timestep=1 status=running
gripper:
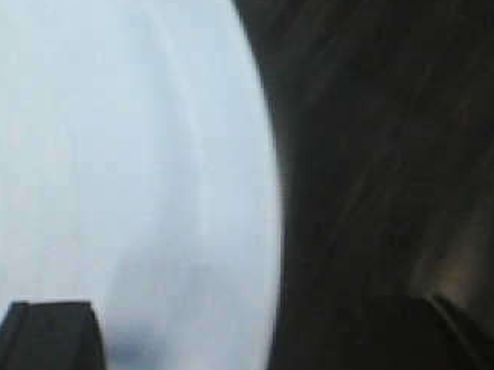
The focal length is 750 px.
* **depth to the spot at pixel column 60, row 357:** 93 mm
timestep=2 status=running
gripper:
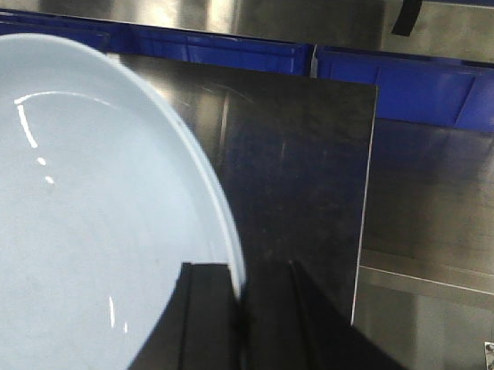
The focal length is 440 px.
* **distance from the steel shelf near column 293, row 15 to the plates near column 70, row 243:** 369 mm
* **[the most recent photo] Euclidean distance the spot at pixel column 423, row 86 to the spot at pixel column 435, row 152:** 139 mm
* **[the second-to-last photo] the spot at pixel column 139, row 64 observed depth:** 129 mm
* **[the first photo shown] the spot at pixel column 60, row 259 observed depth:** 131 mm
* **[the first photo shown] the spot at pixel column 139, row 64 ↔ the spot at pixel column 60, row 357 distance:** 55 mm
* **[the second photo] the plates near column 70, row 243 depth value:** 160 mm
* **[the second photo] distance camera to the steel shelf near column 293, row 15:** 452 mm
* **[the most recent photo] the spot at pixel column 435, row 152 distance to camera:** 933 mm
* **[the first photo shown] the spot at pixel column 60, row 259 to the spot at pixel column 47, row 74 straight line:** 32 mm
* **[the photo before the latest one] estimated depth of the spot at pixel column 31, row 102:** 127 mm
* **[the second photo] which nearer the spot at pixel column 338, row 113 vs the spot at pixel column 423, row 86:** the spot at pixel column 338, row 113
